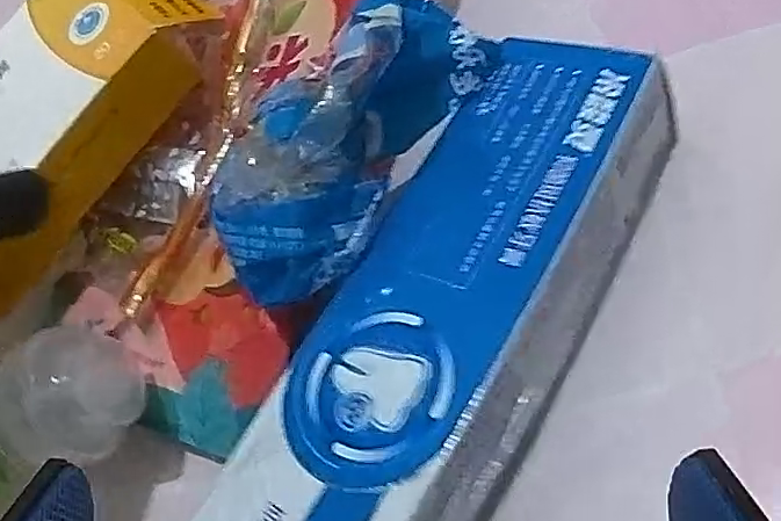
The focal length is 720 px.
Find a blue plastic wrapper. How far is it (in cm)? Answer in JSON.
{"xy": [302, 186], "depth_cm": 16.1}
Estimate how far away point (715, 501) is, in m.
0.094
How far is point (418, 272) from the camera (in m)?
0.157
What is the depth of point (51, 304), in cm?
24.7
